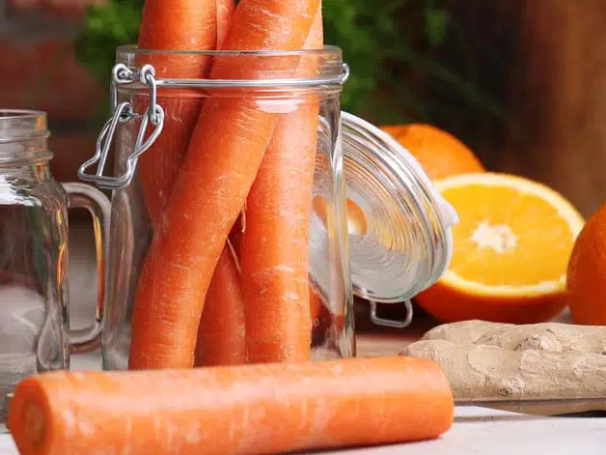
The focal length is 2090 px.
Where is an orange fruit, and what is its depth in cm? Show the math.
Position in the image: (504, 250)
Endpoints: (479, 318), (531, 181)
Size in the image = sqrt((531 - 479)^2 + (318 - 181)^2) = 147 px
Real size: about 7.5 cm
Distance = focal length * real size / size in the image = 2090 * 7.5 / 147 = 106.6 cm
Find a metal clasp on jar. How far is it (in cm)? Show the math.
Position in the image: (125, 116)
Endpoints: (104, 187), (148, 65)
Size in the image = sqrt((148 - 104)^2 + (187 - 65)^2) = 130 px
Real size: about 5.2 cm
Distance = focal length * real size / size in the image = 2090 * 5.2 / 130 = 83.6 cm
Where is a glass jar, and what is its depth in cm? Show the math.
Position in the image: (254, 212)
Endpoints: (80, 174), (451, 246)
Size in the image = sqrt((451 - 80)^2 + (246 - 174)^2) = 378 px
Real size: about 15.1 cm
Distance = focal length * real size / size in the image = 2090 * 15.1 / 378 = 83.5 cm
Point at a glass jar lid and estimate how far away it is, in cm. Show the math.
Position in the image: (392, 216)
Endpoints: (367, 122), (411, 298)
Size in the image = sqrt((411 - 367)^2 + (298 - 122)^2) = 181 px
Real size: about 8.3 cm
Distance = focal length * real size / size in the image = 2090 * 8.3 / 181 = 95.8 cm
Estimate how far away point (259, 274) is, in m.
0.829
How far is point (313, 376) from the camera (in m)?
0.780
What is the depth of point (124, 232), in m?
0.857
